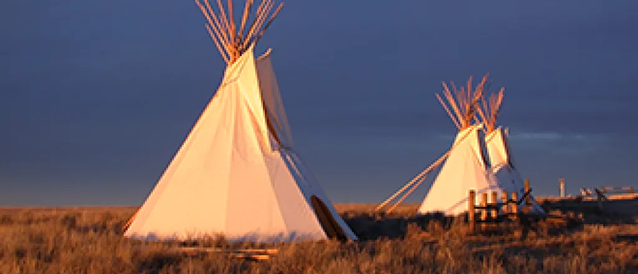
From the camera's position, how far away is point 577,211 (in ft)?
77.1

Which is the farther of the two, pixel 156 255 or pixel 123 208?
pixel 123 208

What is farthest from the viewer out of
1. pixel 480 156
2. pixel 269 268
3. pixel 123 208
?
pixel 123 208

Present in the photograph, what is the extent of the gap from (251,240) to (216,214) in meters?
0.89

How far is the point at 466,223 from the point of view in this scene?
650 inches

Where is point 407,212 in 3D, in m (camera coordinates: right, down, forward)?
(3.10, 2.64, 22.77)

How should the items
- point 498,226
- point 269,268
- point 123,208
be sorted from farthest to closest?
1. point 123,208
2. point 498,226
3. point 269,268

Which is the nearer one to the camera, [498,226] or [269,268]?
[269,268]

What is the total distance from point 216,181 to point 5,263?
451 centimetres

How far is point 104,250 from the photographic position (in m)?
8.87

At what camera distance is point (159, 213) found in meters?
12.1

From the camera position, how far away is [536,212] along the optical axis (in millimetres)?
22281

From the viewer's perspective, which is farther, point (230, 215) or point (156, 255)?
point (230, 215)

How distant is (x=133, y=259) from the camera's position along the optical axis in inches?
333

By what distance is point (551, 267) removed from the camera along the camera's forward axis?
29.8ft

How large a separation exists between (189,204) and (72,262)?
3.96 metres

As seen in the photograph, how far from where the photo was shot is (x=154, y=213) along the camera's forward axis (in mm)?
12148

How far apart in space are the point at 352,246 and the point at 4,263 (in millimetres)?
4849

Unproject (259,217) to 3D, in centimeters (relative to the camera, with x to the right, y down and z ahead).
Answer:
(-106, 142, 1150)

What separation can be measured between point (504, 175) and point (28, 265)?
1895 centimetres

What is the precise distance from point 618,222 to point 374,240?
12.4 meters

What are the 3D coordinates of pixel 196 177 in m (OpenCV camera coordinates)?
(-2.31, 0.76, 12.20)

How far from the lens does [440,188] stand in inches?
848
